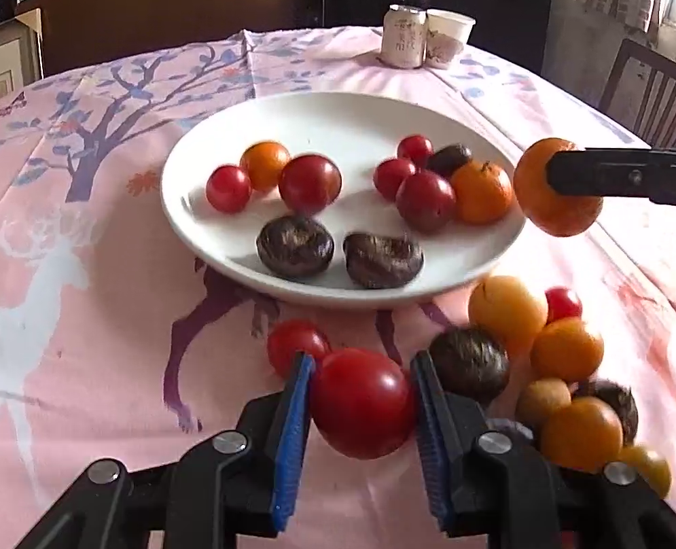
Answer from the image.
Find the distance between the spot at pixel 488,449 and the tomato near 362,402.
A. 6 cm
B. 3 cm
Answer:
B.
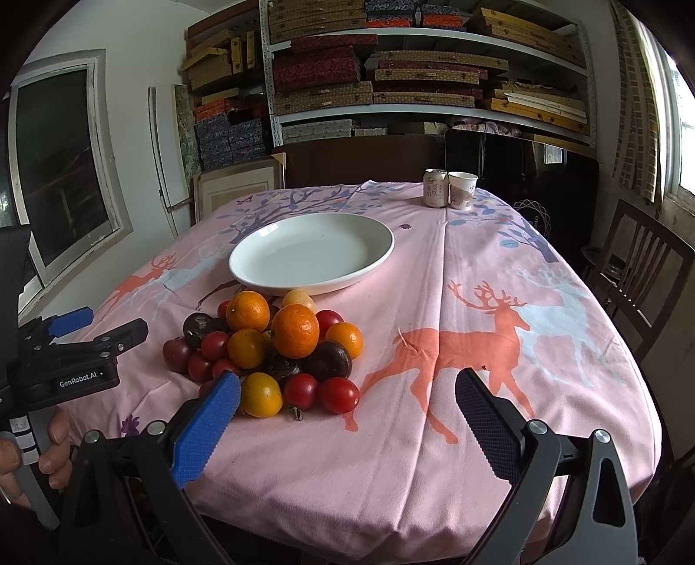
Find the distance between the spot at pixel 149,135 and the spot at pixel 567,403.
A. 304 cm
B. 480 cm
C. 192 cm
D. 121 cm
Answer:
C.
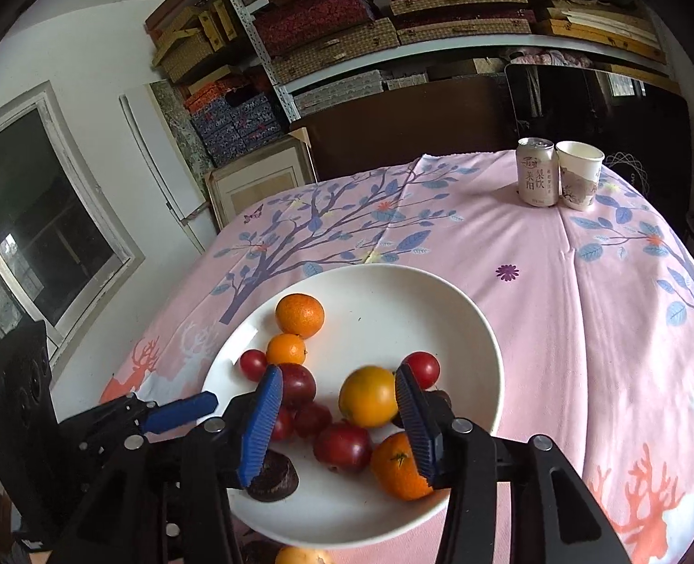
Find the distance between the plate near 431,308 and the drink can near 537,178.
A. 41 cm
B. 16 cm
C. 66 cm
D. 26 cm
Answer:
D.
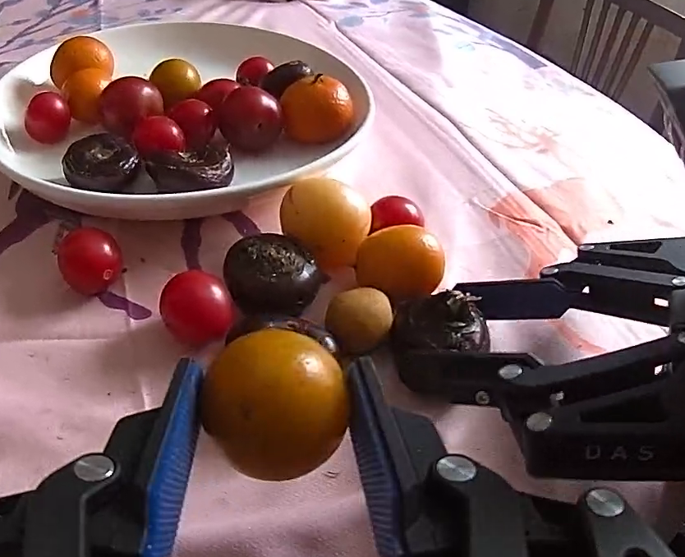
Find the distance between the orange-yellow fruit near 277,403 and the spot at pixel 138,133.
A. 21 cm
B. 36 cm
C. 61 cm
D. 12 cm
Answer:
A.
